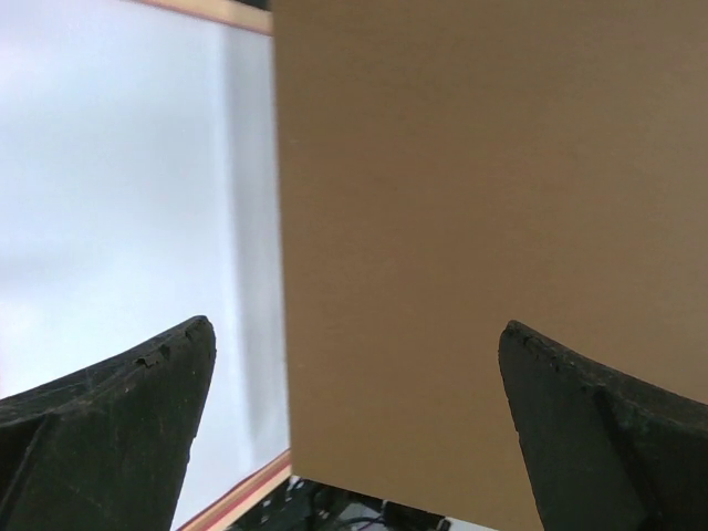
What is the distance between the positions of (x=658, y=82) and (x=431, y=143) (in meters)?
0.127

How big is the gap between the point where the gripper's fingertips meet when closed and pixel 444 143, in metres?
0.183

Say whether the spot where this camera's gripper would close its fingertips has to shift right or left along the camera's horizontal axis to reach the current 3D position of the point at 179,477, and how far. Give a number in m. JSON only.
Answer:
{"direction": "left", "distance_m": 0.045}

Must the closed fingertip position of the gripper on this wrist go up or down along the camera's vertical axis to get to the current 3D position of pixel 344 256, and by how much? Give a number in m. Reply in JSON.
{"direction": "up", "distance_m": 0.026}

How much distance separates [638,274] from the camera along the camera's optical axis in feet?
0.932

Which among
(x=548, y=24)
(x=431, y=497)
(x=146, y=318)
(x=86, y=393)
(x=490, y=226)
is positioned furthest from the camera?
(x=431, y=497)

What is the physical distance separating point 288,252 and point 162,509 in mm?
245

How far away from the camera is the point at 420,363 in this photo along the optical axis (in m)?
0.345

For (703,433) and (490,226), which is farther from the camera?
(490,226)

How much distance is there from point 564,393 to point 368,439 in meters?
0.304

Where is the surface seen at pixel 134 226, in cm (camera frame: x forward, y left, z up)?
(32.2, 14.7, 2.6)

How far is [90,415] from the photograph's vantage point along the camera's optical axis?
82 mm

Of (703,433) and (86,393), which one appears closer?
(703,433)

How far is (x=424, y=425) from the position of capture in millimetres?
361

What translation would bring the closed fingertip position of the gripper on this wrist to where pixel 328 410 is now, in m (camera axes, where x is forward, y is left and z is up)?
(0.233, 0.021, -0.097)

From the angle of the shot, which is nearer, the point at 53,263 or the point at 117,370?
the point at 117,370

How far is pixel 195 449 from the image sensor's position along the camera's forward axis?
0.399 meters

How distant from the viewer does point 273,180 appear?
1.395 feet

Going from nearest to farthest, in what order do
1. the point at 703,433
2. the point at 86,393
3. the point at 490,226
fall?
the point at 703,433, the point at 86,393, the point at 490,226

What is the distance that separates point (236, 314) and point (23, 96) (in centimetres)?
22.1

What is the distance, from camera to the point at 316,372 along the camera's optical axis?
1.224ft

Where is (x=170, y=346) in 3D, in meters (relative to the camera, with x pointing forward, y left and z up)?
(0.117, 0.045, -0.020)

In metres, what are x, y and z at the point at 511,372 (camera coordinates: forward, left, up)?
(0.135, -0.045, -0.030)

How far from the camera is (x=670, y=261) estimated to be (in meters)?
0.277

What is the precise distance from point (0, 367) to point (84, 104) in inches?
6.14

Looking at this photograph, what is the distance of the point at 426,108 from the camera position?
0.293 meters

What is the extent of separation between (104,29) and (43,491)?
0.290 meters
